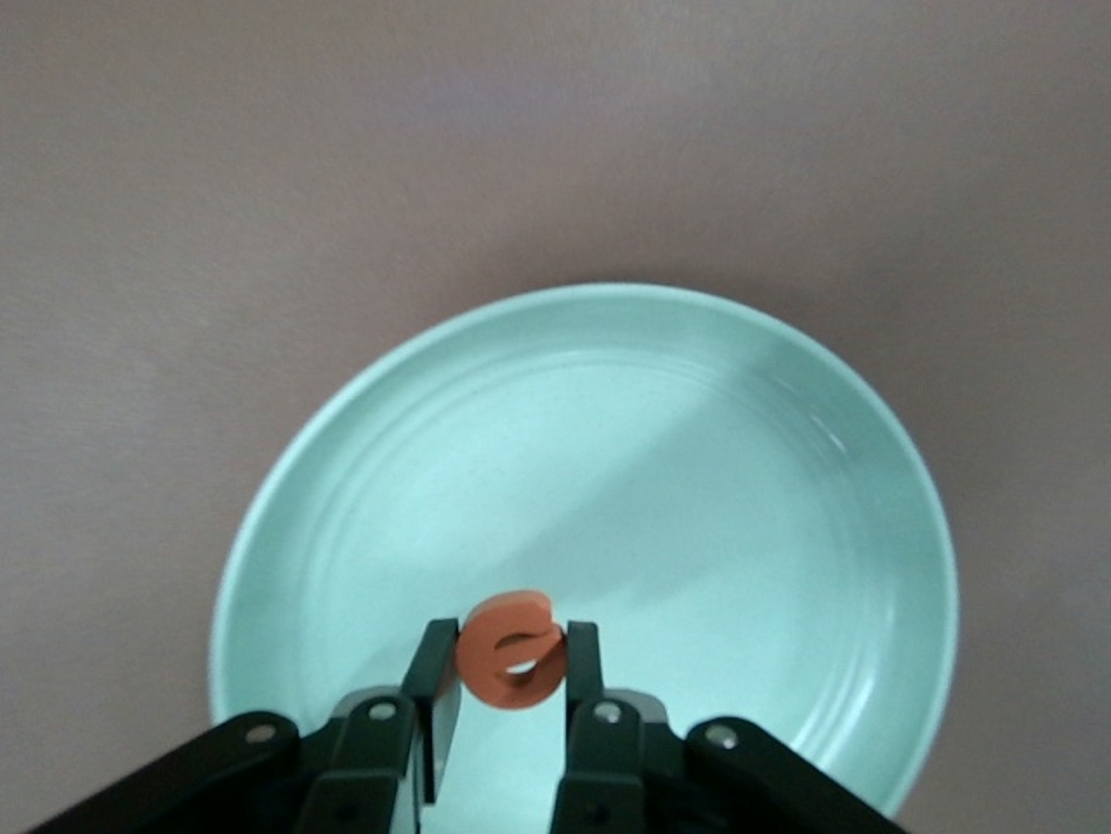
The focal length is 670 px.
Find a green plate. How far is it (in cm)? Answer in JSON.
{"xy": [650, 456], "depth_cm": 19.1}
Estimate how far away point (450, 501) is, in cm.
18.5
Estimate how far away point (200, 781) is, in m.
0.099
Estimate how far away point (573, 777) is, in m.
0.095
